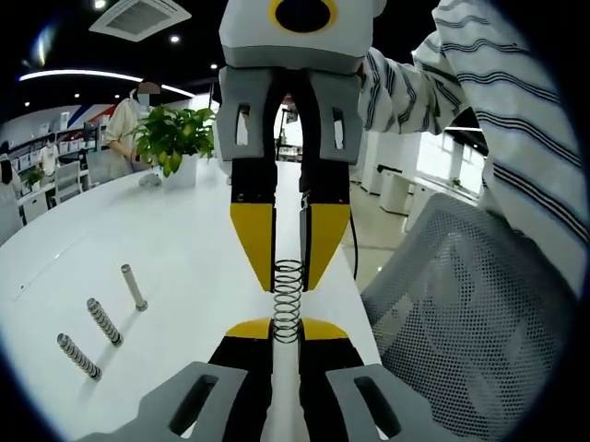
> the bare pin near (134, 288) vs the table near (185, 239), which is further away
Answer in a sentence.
Ranking the bare pin near (134, 288) and the table near (185, 239) by depth, the farther comes out as the table.
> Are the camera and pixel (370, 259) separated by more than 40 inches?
yes
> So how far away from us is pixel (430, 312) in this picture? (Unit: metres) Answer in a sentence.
The estimated depth of pixel (430, 312) from the camera is 0.158 metres.
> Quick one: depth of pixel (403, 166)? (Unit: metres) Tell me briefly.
Pixel (403, 166) lies at roughly 3.591 metres from the camera.
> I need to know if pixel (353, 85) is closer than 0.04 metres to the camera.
no
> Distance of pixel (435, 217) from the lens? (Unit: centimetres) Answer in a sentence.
In this image, the depth of pixel (435, 217) is roughly 18.1 centimetres.
